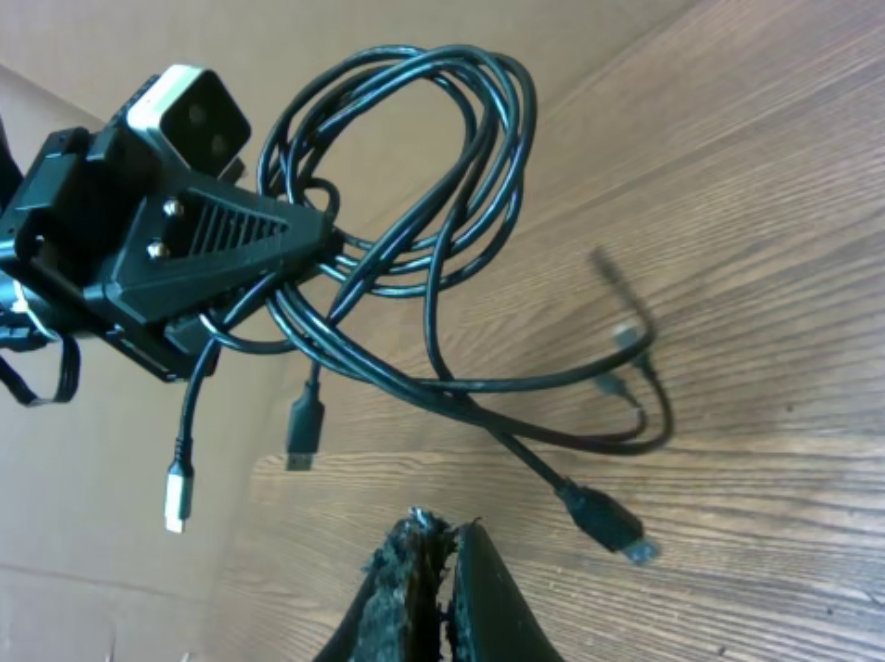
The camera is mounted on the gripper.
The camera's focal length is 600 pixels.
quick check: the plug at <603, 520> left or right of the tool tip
right
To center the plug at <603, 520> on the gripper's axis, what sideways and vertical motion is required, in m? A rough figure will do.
right 0.09; down 0.19
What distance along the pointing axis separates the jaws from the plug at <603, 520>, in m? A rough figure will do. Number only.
0.22
